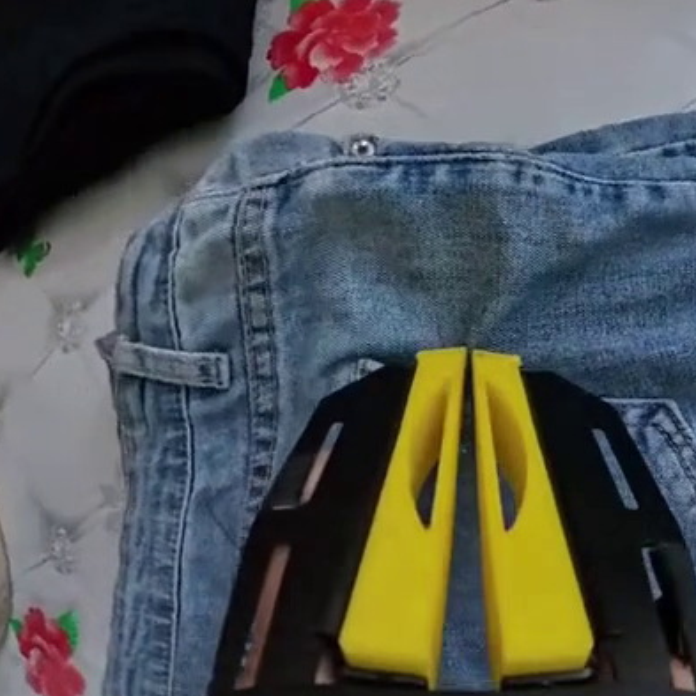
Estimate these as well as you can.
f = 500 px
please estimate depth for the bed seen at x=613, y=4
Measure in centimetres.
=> About 19.0 centimetres from the camera.
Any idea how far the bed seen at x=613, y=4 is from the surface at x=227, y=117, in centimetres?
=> I'd say 21.3 centimetres.
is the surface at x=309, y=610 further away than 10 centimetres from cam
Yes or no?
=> No
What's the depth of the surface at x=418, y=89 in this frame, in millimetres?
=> 221 millimetres.
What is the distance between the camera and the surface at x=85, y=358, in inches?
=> Around 10.9 inches.
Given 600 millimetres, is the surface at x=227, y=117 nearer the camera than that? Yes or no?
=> Yes
